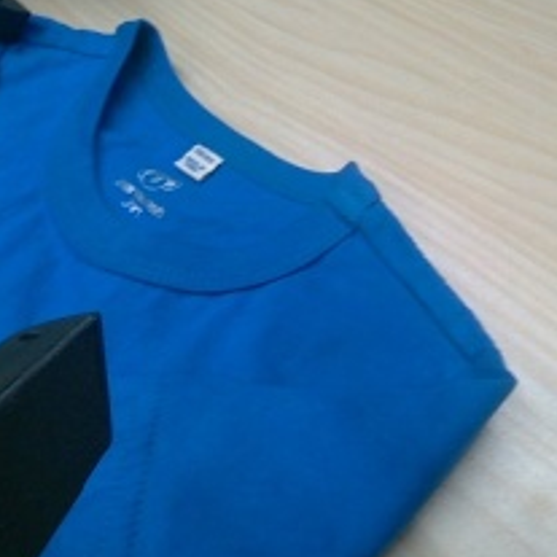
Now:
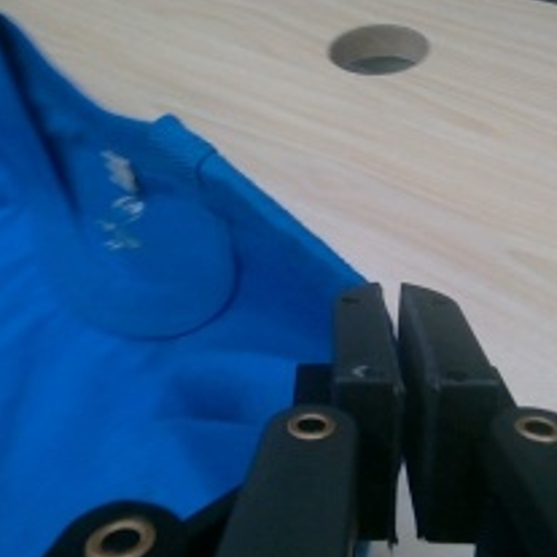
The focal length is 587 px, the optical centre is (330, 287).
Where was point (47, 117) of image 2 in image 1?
moved
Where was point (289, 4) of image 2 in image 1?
out of view
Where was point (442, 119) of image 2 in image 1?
out of view
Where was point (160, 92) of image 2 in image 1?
out of view
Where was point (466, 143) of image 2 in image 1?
out of view
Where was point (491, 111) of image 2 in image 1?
out of view
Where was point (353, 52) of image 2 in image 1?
out of view
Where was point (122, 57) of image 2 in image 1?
out of view
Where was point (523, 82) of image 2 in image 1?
out of view
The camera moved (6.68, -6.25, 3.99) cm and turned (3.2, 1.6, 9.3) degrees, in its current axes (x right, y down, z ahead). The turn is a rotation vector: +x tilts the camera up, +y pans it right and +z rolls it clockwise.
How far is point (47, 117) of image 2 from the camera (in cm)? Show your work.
Same point in image 1: it moved, so can't triangulate
Depth by eye ≈ 22.8 cm
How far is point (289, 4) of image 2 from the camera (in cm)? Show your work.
Same point in image 1: out of view, so can't triangulate
Depth by eye ≈ 33.1 cm
